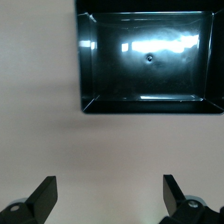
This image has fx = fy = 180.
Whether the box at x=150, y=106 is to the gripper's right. yes
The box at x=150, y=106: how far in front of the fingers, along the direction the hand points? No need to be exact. roughly 30 cm
